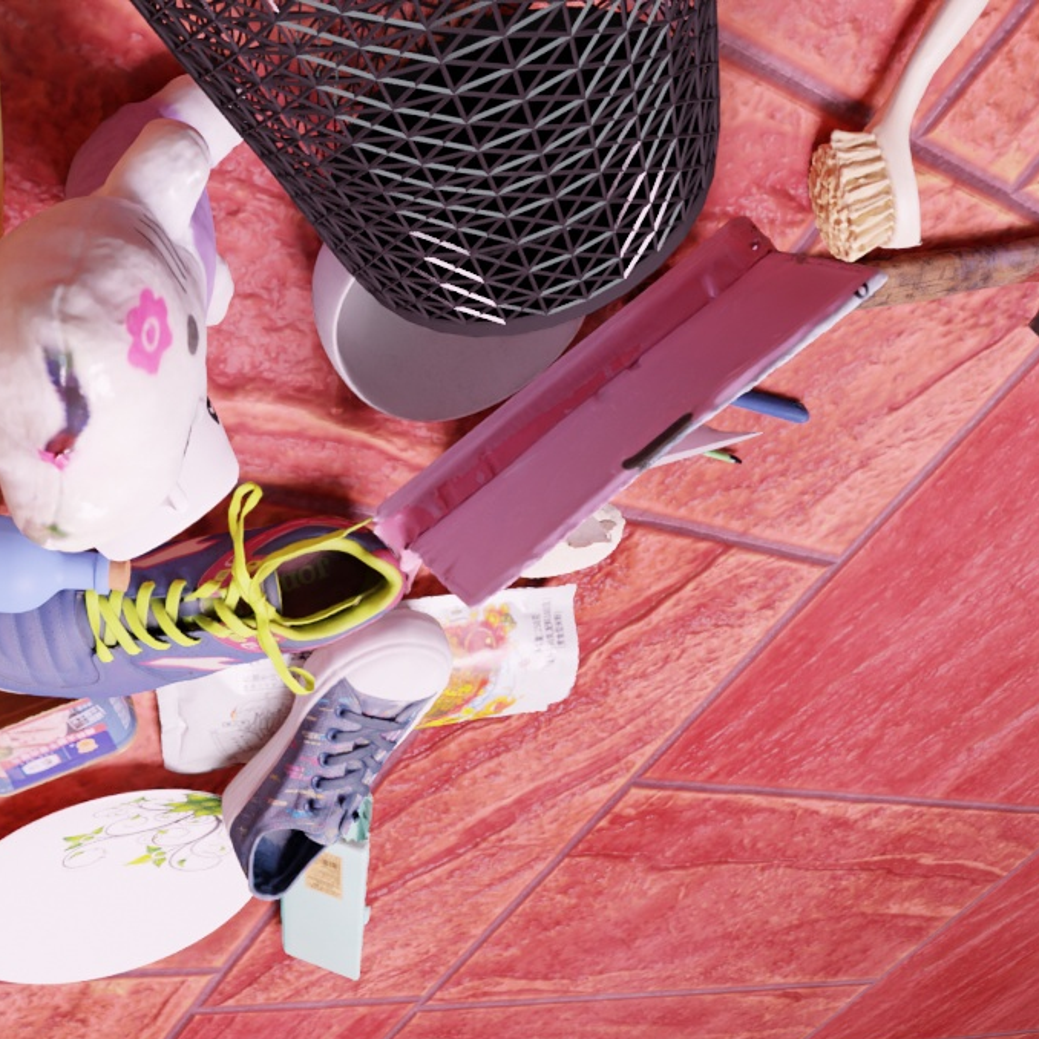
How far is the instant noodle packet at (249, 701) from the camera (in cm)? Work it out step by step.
Opposite edges: (158, 712), (577, 635)
Real size across the line of sight: about 27.5 cm
Size in the image = sqrt((577 - 158)^2 + (712 - 635)^2) = 426 px
Focal length: about 1410 px
Distance = focal length * real size / size in the image = 1410 * 27.5 / 426 = 91.0 cm
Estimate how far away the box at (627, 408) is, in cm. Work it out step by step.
Opposite edges: (455, 596), (866, 266)
Real size across the line of sight: about 24.8 cm
Size in the image = sqrt((866 - 455)^2 + (596 - 266)^2) = 527 px
Distance = focal length * real size / size in the image = 1410 * 24.8 / 527 = 66.4 cm
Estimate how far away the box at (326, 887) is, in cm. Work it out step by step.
Opposite edges: (363, 799), (358, 977)
Real size across the line of sight: about 13.4 cm
Size in the image = sqrt((363 - 358)^2 + (977 - 799)^2) = 178 px
Distance = focal length * real size / size in the image = 1410 * 13.4 / 178 = 106.1 cm
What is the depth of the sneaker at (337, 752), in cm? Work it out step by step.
Opposite edges: (436, 620), (253, 895)
Real size across the line of sight: about 20.3 cm
Size in the image = sqrt((436 - 253)^2 + (895 - 620)^2) = 330 px
Distance = focal length * real size / size in the image = 1410 * 20.3 / 330 = 86.7 cm
